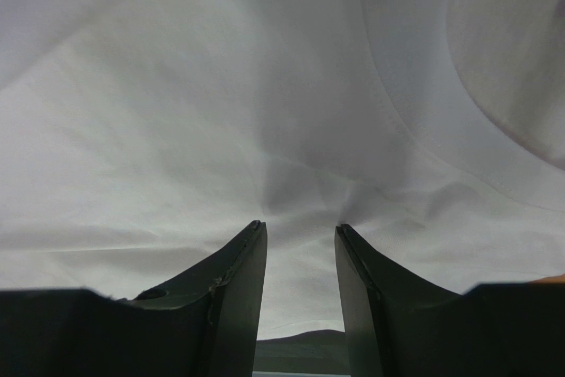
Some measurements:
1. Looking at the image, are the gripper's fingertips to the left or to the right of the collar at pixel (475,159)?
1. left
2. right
1.
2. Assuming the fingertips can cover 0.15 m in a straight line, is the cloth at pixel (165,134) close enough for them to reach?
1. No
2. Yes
2.
